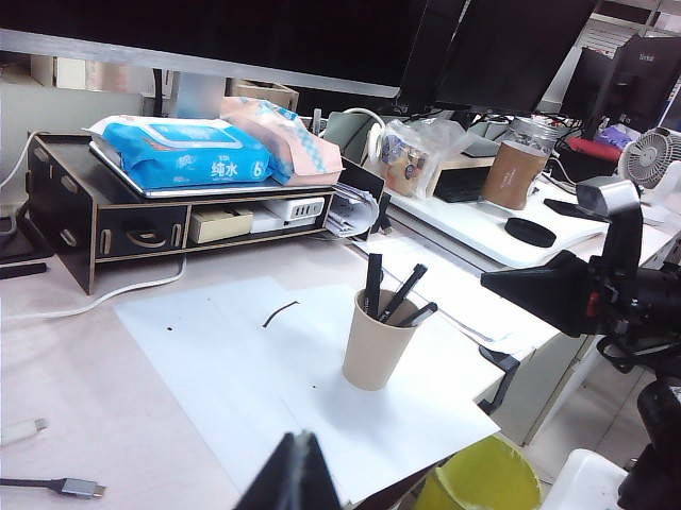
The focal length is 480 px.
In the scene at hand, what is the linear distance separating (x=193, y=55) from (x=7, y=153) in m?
0.282

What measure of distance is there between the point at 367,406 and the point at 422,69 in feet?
2.354

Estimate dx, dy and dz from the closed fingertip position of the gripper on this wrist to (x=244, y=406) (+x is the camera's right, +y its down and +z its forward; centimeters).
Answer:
(-9.1, 10.5, 36.5)

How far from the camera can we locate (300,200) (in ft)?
2.333

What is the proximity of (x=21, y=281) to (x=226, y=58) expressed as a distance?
0.345m

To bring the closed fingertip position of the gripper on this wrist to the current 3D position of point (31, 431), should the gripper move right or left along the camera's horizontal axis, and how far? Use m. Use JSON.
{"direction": "left", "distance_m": 0.237}

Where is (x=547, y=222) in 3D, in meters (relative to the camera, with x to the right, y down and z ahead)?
(0.454, -0.077, 1.111)

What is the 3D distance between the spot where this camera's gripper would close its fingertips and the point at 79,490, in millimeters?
334

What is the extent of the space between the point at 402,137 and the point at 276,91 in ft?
0.883

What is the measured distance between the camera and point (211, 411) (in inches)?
17.50

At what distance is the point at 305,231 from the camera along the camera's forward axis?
752mm

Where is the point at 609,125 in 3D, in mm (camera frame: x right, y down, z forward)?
(1052, -529, 1969)

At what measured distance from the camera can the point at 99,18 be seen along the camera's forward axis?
1.559 feet

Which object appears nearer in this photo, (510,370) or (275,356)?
(275,356)

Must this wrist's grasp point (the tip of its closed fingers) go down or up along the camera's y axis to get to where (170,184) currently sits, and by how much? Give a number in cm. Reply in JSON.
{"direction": "up", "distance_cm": 12.1}

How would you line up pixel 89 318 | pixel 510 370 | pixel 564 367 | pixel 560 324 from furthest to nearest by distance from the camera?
pixel 564 367 → pixel 510 370 → pixel 89 318 → pixel 560 324

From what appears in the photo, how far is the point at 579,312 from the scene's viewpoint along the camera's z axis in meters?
0.386

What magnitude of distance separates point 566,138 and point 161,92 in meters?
1.667

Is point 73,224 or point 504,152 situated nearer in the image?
point 73,224

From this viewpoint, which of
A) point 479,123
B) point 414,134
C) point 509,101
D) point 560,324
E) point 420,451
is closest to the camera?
point 560,324

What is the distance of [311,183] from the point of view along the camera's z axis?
70.2cm

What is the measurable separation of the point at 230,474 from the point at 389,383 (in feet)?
0.695

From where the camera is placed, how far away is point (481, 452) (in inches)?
46.39

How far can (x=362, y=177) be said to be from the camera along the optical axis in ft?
2.834

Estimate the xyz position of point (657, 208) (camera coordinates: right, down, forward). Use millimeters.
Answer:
(1039, -161, 1641)

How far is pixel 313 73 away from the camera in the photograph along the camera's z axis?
69.9cm
